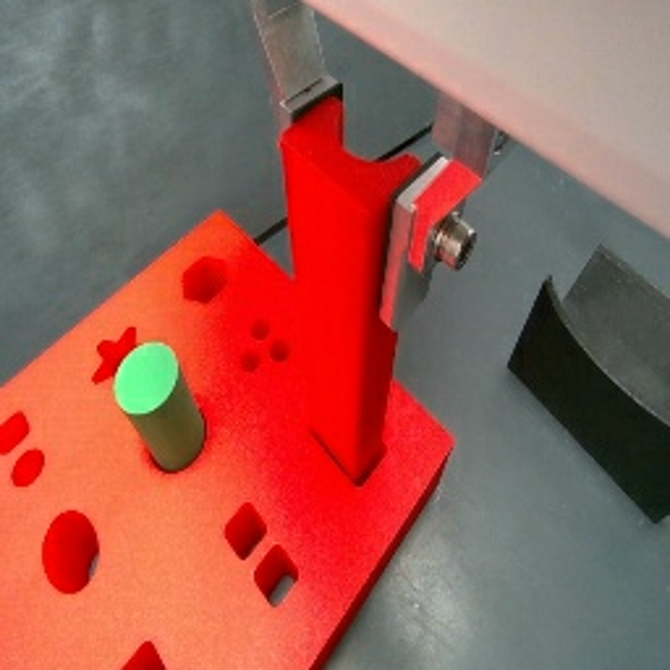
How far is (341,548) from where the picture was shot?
21.5 cm

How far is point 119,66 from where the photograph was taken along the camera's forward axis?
1.059ft

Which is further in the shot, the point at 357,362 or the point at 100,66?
the point at 100,66

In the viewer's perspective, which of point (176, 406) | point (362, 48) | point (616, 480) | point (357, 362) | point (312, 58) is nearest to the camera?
point (312, 58)

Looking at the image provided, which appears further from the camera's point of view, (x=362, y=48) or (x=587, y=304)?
(x=362, y=48)

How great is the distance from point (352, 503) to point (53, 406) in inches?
7.62

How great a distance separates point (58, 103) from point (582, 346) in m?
0.393

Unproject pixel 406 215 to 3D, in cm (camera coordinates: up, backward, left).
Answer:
(2.4, -10.8, -2.1)

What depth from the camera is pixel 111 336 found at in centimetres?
28.1

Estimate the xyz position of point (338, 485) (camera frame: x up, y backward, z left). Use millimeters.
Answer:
(-62, -230, -7)

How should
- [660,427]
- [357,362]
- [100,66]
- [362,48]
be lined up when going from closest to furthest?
[357,362], [660,427], [100,66], [362,48]

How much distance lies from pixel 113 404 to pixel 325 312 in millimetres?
173

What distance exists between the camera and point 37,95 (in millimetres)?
301

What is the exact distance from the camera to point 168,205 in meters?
0.348

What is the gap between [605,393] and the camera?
25.6 cm

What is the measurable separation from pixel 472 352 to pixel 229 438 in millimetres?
197

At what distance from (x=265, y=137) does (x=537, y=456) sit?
302mm

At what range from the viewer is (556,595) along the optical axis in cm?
24.7

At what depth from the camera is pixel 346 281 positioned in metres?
0.134

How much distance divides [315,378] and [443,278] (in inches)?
8.19

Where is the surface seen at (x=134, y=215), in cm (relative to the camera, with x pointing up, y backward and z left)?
(7.6, -33.6, 15.9)

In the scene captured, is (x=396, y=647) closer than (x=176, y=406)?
No

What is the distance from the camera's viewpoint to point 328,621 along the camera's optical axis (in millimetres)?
199
